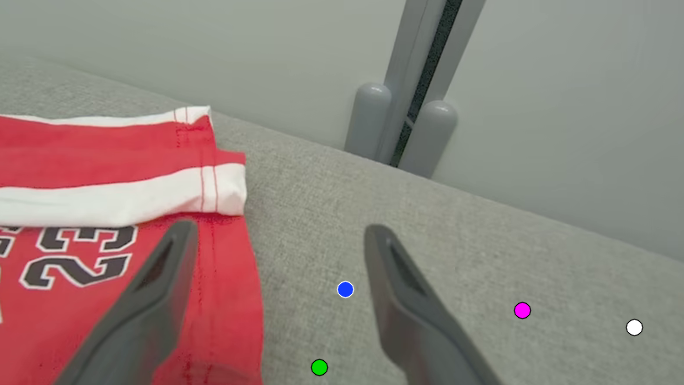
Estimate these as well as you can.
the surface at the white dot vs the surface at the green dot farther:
the surface at the white dot
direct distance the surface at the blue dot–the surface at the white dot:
4.6in
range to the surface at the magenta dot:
6.8in
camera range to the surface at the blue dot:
6.3in
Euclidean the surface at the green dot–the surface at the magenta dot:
3.4in
